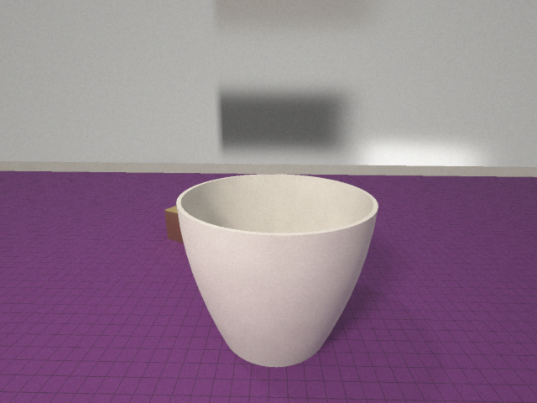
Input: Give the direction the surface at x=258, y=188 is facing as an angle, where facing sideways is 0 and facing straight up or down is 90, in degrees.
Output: 4
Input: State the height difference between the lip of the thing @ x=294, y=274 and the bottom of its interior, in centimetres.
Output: 6.6
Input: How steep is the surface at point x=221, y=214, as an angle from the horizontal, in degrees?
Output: 81
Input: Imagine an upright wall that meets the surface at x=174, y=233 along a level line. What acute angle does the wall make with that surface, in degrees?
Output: 0
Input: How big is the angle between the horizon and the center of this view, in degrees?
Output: 18
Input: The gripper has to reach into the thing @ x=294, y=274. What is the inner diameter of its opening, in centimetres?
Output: 8.8
